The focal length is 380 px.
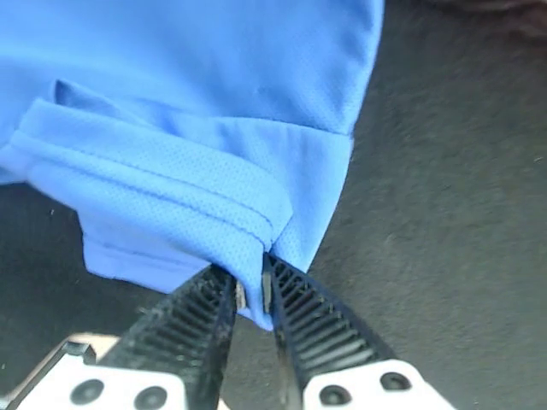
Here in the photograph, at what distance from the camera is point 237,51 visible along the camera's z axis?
6.71 inches

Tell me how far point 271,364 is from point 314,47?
0.176m

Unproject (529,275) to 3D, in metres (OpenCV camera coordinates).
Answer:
(0.135, 0.039, 0.212)

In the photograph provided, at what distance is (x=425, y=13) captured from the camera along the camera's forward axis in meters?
0.169

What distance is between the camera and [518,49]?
0.174m

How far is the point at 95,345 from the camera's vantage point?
21.6 centimetres

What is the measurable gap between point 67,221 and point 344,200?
0.462ft

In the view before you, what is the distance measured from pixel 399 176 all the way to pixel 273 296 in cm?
11.0

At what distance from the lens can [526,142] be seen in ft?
0.617

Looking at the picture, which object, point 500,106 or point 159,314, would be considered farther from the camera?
point 500,106

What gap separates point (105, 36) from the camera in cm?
17.0

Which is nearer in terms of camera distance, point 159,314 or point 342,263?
point 159,314

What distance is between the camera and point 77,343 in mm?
215

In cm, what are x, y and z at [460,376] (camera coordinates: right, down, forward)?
(10.8, 10.4, 23.5)

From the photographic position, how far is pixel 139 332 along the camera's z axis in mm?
89

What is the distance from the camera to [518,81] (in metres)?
0.179

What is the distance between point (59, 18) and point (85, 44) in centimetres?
1.5

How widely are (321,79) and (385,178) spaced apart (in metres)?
0.060

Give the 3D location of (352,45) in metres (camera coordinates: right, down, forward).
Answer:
(0.030, -0.068, 0.164)

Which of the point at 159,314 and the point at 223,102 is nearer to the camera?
the point at 159,314

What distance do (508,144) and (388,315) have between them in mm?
110
